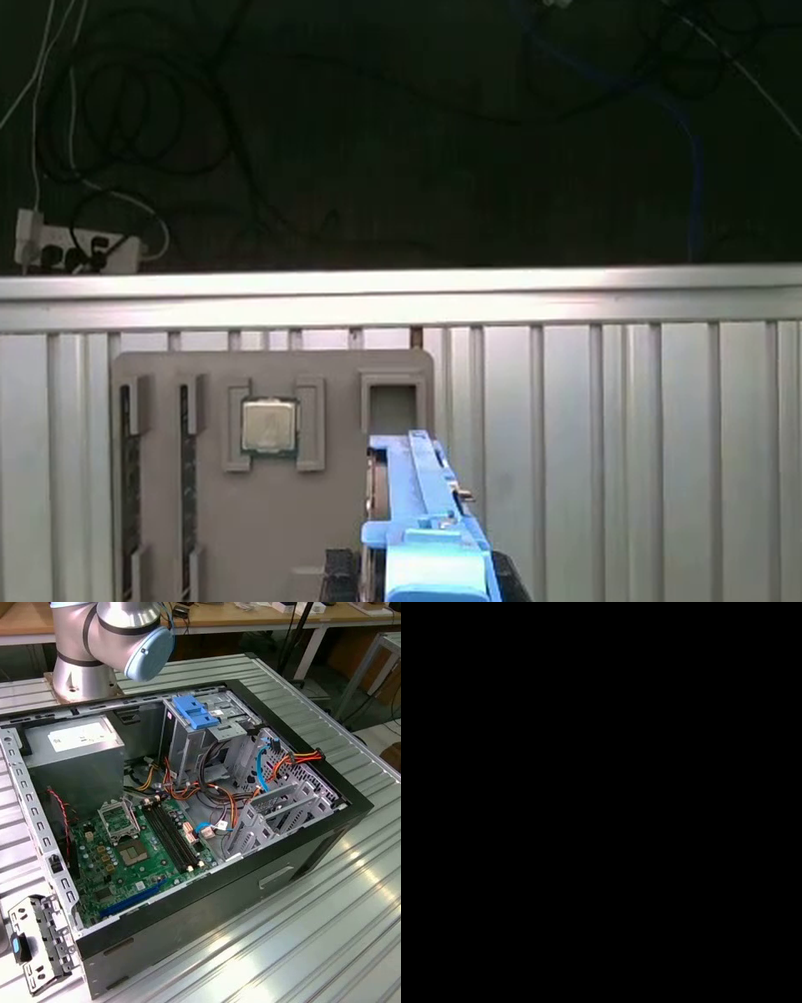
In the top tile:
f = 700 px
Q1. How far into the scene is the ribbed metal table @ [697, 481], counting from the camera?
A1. Close to 46.9 centimeters.

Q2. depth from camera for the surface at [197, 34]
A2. About 129.3 centimeters from the camera.

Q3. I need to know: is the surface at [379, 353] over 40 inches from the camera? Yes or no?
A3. No

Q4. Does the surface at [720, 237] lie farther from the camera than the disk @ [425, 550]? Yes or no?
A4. Yes

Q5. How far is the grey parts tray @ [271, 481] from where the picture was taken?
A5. Estimated at 44.3 centimeters.

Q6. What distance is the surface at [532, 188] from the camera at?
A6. The depth is 132.2 centimeters.

